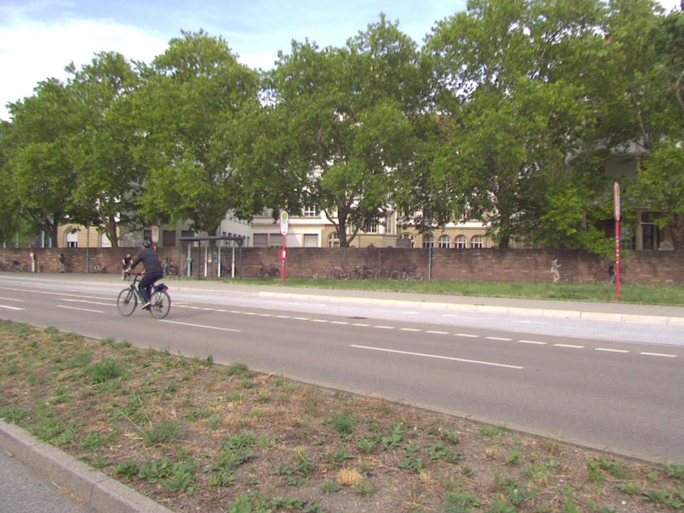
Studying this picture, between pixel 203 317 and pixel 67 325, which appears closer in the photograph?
pixel 67 325

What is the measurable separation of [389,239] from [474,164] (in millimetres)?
33656

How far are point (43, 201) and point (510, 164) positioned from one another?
36.3 meters

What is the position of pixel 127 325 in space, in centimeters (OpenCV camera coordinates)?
(-487, 151, 1227)

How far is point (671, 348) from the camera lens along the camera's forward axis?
9740mm

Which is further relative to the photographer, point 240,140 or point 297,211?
point 297,211

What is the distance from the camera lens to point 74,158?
123 feet

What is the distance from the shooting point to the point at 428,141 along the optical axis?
37030 millimetres

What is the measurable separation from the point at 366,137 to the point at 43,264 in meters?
34.7

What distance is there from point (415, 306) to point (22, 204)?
41.1 m

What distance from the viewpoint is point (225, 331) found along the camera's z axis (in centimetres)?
1165

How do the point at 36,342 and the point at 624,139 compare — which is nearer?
the point at 36,342

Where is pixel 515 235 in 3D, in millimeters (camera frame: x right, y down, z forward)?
(12003, -1378, 36781)

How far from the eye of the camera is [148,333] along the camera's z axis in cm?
1094

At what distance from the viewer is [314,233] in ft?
232

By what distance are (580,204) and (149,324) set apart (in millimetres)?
26972

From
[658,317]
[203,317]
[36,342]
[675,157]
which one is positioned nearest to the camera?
[36,342]

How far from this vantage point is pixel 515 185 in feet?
122

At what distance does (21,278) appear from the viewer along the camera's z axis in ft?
141

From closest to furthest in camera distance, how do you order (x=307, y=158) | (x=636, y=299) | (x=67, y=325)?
(x=67, y=325) < (x=636, y=299) < (x=307, y=158)

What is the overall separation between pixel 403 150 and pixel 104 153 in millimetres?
20498

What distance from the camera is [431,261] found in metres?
36.5

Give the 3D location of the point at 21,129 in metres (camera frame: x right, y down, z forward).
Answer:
(-24.30, -9.36, 40.39)
